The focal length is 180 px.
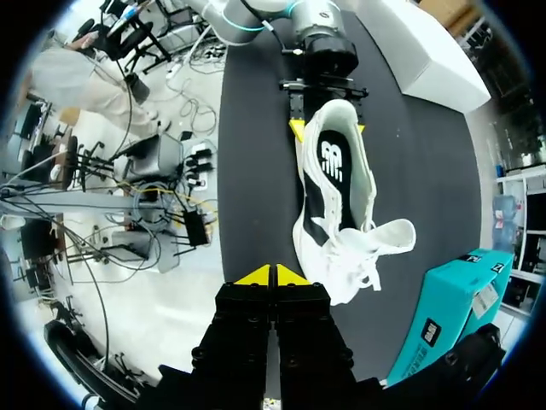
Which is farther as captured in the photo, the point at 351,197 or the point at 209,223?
the point at 209,223

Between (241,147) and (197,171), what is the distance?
744 millimetres

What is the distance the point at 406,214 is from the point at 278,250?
25.1 cm

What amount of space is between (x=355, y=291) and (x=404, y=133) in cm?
31.7

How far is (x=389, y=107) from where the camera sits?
287mm

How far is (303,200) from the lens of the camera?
0.952 ft

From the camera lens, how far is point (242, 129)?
30.4 cm

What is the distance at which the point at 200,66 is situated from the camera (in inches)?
45.15

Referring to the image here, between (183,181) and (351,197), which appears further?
(183,181)

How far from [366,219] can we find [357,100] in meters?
0.188

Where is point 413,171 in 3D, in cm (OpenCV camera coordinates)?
(27.6, -6.0, 27.8)

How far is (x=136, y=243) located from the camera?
75.5 centimetres

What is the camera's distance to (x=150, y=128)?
40.32 inches

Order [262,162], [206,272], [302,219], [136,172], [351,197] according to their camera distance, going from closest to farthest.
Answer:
[351,197] < [302,219] < [262,162] < [136,172] < [206,272]

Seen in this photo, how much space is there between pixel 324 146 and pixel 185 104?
1343mm

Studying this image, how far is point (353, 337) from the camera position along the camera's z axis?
10.70 inches

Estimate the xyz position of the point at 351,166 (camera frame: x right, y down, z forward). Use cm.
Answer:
(11.3, -5.2, 24.5)

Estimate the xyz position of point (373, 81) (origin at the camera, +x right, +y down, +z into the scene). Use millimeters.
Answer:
(219, -265, 291)

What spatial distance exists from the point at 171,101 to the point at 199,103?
31.1cm

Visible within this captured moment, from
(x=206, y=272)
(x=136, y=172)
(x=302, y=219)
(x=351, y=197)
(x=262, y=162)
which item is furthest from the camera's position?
(x=206, y=272)

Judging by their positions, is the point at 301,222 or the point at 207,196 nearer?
the point at 301,222

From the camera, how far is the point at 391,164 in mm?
282

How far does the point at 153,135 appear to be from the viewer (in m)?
0.735
